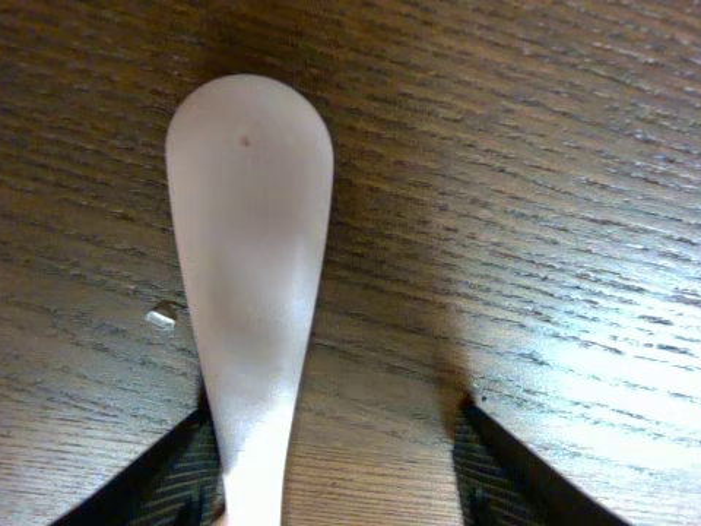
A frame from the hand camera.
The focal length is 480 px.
The real-world distance between the spot at pixel [209, 240] and the spot at pixel [308, 376] is approximately 3.4 centimeters.
In this image, the depth of the spot at pixel [644, 82] is roughly 6.4 centimeters.
Along the camera's viewing axis, the spot at pixel [5, 446] is 9.9 centimeters out.
The spot at pixel [487, 273] sits 7.9 centimeters from the camera.
In camera coordinates, the spot at pixel [209, 240] has a depth of 7.0 centimeters.
Looking through the camera, the spot at pixel [138, 127] is about 6.5 centimeters away.
From the viewpoint of this photo, the spot at pixel [497, 250] is 7.6 centimeters away.
